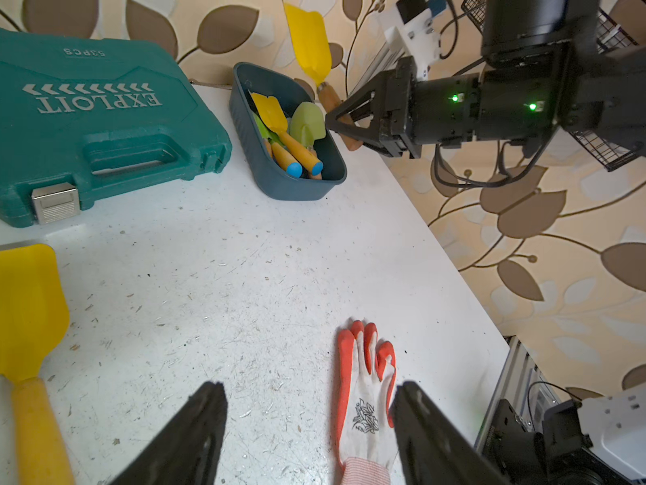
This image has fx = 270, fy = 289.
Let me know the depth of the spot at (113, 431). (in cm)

about 21.1 cm

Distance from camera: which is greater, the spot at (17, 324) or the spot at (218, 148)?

the spot at (218, 148)

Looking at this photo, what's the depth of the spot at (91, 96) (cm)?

about 27.5 cm

